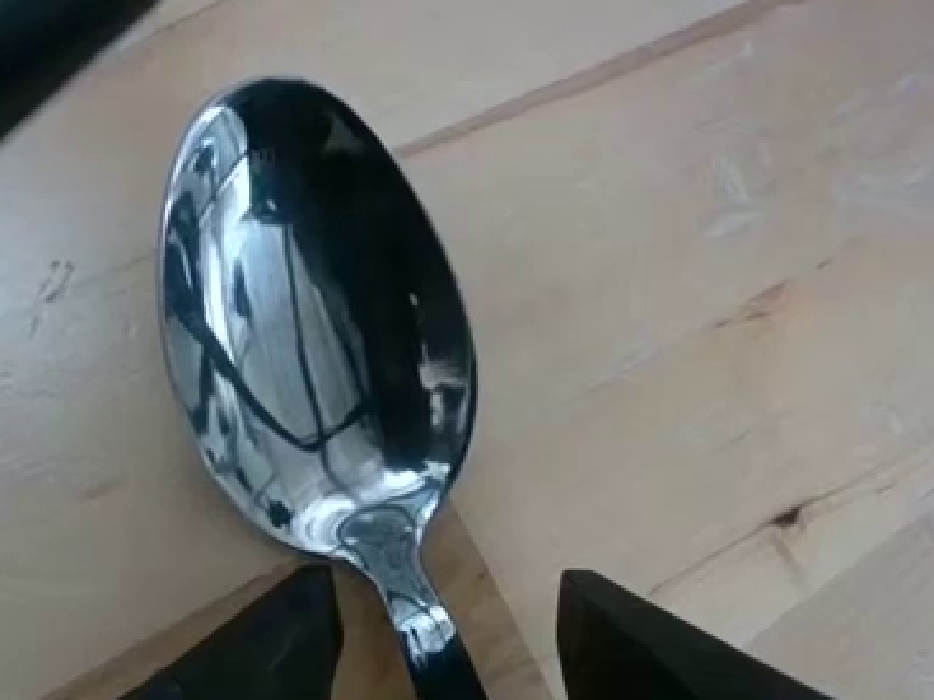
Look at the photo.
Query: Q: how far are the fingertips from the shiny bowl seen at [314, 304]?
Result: approx 5 cm
